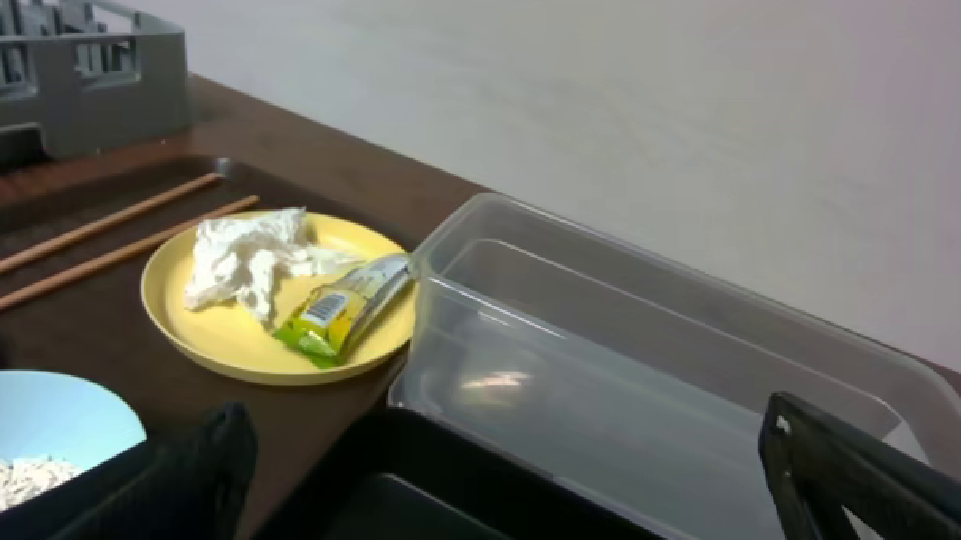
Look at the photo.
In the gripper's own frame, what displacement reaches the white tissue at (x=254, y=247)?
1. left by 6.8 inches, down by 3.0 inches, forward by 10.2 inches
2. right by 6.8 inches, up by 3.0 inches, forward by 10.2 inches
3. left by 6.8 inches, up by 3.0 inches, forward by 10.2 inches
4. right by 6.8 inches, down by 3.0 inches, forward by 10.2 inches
1
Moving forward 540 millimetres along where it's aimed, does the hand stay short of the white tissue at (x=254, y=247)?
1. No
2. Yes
1
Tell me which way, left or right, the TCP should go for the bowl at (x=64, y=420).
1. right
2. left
2
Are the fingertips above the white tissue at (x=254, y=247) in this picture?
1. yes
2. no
2
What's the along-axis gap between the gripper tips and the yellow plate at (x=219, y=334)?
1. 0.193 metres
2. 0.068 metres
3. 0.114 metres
1
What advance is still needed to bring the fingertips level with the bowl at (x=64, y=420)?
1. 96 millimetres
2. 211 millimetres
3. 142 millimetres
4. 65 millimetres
1
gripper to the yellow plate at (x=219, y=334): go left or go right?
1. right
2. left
2
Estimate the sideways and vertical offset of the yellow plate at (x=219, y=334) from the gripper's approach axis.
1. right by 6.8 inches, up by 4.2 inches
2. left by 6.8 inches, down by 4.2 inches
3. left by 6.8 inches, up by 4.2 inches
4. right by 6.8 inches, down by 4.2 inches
2
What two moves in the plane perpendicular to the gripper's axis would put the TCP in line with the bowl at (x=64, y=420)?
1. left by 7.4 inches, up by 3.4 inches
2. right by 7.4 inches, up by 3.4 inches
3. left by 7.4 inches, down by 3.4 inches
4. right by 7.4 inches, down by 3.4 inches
3
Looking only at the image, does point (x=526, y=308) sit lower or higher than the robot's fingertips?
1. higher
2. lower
1
